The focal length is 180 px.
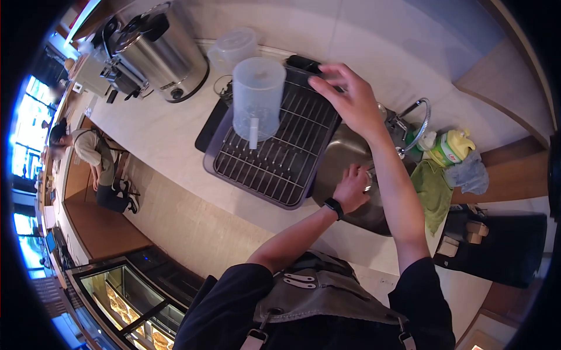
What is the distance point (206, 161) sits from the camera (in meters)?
0.51

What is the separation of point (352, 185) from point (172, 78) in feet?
2.49

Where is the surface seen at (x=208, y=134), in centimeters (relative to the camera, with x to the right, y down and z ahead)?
(-29.5, -15.7, 60.8)

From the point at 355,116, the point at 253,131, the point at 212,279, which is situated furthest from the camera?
the point at 253,131

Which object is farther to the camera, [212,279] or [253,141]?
[253,141]

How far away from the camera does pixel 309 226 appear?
0.42 metres

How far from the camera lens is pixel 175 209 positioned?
147.0 centimetres

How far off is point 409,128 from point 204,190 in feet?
2.78

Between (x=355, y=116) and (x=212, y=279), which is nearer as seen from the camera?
(x=355, y=116)

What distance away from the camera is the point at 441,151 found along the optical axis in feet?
1.64

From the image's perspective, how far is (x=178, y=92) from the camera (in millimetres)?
571

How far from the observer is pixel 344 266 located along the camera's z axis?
47.3cm

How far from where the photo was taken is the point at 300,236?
1.329ft

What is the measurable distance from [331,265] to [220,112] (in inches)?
25.40

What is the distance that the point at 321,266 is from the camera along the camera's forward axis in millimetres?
458

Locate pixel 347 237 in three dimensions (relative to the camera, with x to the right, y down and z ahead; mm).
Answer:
(203, 208, 562)

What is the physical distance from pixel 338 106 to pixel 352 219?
67.8cm

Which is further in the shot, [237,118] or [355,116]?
[237,118]

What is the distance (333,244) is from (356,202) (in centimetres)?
19.9

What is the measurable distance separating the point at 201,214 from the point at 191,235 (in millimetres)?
230

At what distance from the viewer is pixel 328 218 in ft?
1.41

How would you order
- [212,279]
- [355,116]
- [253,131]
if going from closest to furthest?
[355,116]
[212,279]
[253,131]

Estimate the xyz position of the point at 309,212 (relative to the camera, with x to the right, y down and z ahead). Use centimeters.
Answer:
(7.2, 11.9, 59.0)
